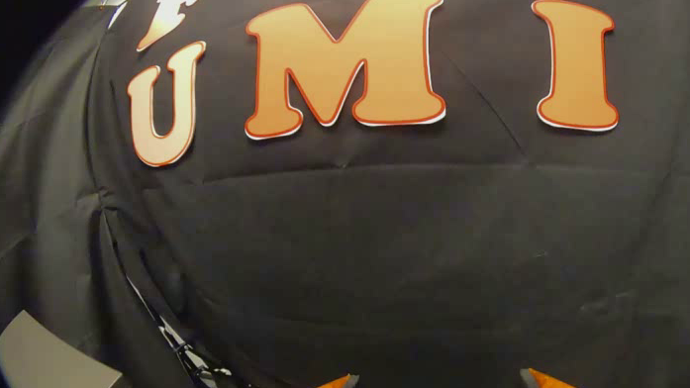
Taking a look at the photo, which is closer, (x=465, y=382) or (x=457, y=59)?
(x=457, y=59)

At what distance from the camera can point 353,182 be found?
588 millimetres

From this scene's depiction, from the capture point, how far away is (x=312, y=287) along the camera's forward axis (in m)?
0.669

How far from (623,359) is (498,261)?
0.487 metres

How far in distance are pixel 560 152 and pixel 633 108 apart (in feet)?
0.620

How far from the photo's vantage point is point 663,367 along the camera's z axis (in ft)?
1.284

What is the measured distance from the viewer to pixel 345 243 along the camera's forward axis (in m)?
0.618

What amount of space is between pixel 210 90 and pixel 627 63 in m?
0.839

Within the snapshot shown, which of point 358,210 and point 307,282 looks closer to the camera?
point 358,210

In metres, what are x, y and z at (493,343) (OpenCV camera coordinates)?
(0.299, 0.358, 0.556)

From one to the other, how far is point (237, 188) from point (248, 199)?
41 millimetres

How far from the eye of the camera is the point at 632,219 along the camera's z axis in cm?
42.9

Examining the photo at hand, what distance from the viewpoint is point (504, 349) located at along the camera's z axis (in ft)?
1.806

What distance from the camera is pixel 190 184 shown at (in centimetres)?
73.1

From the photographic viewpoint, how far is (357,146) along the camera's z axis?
57.4 centimetres

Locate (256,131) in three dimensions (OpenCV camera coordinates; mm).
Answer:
(-183, -148, 633)

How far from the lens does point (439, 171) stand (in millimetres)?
534

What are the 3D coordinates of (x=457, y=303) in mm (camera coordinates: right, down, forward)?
(213, 242, 564)

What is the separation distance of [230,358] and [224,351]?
35 mm

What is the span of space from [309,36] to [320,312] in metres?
0.659

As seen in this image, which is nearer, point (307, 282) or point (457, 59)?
point (457, 59)
